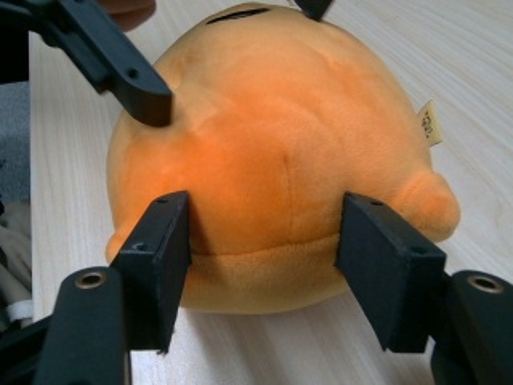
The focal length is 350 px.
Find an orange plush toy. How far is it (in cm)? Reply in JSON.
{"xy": [295, 132], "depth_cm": 8.5}
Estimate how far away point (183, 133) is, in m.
0.10
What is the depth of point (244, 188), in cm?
8.6
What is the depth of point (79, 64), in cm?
10.7
